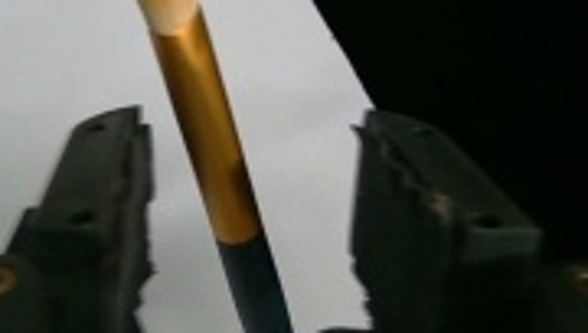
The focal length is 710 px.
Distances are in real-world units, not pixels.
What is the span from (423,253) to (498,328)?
12 mm

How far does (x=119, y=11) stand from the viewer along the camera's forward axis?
31.6 cm

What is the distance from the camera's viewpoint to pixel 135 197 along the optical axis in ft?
0.290

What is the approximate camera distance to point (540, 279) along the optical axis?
82mm

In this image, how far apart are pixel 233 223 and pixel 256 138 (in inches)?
9.83

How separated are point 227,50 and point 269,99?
0.034 meters

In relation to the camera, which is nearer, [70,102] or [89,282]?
[89,282]

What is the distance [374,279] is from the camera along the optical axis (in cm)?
10.6

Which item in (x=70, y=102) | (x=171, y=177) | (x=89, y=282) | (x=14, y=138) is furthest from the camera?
(x=171, y=177)

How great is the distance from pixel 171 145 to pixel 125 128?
0.211 meters

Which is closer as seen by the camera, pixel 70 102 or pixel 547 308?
pixel 547 308

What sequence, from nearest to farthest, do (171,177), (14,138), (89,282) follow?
(89,282), (14,138), (171,177)

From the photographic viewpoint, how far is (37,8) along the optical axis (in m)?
0.284

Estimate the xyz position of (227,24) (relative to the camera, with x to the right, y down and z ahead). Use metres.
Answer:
(-0.036, -0.074, 0.368)

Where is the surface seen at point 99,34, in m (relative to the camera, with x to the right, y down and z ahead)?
(-0.086, -0.058, 0.303)

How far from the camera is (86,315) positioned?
0.073 metres

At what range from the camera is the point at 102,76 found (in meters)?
0.295

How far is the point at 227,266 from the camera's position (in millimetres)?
107

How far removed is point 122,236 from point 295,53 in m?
0.330

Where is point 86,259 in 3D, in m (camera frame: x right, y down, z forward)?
(-0.022, 0.010, 0.074)

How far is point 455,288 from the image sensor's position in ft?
0.272

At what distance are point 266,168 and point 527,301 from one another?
268 millimetres

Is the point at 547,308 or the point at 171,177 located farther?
the point at 171,177
